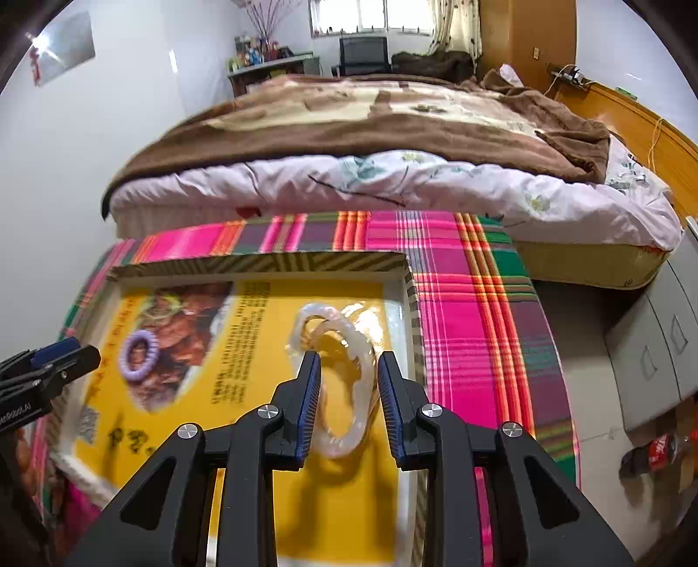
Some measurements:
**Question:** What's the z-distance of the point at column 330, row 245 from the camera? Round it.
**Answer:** approx. 26 cm

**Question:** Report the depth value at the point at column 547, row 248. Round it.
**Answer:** approx. 48 cm

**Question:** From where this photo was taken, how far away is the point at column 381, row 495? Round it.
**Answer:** approx. 12 cm

